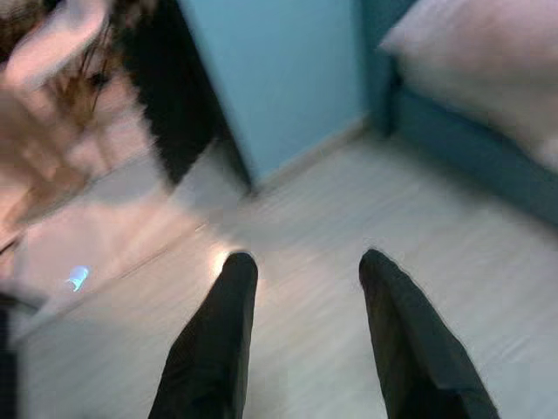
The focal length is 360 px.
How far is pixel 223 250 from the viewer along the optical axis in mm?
952

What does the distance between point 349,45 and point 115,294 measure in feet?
2.887

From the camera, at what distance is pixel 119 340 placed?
85.9 centimetres

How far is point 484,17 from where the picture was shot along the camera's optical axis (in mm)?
535

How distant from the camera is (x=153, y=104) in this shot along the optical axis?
3.001ft

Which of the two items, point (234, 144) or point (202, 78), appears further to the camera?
point (234, 144)

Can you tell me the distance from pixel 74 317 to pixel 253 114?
27.22 inches

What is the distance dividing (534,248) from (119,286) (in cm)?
100.8

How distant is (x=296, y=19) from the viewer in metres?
0.810

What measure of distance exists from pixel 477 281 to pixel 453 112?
0.374 m

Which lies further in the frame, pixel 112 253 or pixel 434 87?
pixel 112 253

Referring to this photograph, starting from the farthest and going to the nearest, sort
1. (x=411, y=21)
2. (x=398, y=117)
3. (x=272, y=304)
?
(x=398, y=117) → (x=272, y=304) → (x=411, y=21)

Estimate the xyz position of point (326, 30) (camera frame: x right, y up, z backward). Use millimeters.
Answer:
(102, 423, -859)

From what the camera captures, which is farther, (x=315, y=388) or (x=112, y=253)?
(x=112, y=253)

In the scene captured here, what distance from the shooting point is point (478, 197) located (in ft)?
2.894

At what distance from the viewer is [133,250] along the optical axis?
1.024 meters

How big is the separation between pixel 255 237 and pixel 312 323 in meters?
0.277

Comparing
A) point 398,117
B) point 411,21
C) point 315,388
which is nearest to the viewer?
point 411,21

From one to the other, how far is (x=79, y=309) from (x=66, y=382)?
0.178 metres

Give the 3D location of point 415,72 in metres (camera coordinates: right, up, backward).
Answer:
(0.301, 0.310, -0.823)

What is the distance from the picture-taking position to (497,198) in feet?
2.779

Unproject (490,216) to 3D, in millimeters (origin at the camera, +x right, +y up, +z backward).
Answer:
(487, -20, -850)

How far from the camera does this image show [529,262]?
0.785m
